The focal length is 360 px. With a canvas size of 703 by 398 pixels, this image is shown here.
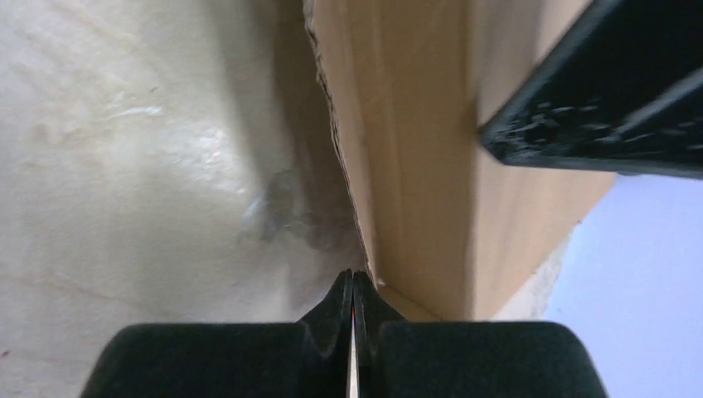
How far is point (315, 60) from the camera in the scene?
0.451ft

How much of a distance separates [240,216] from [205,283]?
0.092ft

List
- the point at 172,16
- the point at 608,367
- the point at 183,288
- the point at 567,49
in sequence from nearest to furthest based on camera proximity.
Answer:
the point at 567,49, the point at 172,16, the point at 183,288, the point at 608,367

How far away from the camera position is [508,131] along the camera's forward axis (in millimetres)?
102

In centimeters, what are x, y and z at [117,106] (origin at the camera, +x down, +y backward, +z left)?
(-2.7, -9.9, 6.7)

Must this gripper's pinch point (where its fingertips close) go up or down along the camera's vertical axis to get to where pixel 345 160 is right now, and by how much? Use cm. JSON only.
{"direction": "up", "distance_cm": 4.4}

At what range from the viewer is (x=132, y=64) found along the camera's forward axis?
99 millimetres

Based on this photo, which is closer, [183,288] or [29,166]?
[29,166]

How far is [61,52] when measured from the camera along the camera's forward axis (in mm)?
89

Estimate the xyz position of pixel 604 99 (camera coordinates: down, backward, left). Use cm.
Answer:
(-2.4, -8.1, -5.6)

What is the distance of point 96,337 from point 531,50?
0.171m

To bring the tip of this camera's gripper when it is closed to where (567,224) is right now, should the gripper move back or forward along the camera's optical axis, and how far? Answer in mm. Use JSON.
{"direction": "forward", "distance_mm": 57}

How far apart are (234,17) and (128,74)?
0.120 feet

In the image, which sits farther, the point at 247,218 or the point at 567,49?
the point at 247,218

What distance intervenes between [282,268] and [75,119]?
90 mm

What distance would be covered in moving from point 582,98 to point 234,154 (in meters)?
0.106

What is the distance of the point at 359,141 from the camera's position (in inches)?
5.82

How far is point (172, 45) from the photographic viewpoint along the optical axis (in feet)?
0.342

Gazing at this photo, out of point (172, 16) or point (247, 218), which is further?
point (247, 218)

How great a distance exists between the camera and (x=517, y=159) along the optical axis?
0.343ft

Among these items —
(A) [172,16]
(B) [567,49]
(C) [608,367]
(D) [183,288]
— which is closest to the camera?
(B) [567,49]

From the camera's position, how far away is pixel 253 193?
136 millimetres

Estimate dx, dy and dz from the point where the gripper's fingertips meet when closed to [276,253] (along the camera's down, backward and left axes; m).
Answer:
(-0.005, -0.003, 0.033)

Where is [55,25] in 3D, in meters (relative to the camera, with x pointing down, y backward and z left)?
(-0.043, -0.087, 0.074)

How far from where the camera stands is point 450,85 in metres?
0.113

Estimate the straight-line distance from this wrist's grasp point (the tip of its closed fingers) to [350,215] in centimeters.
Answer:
3.4
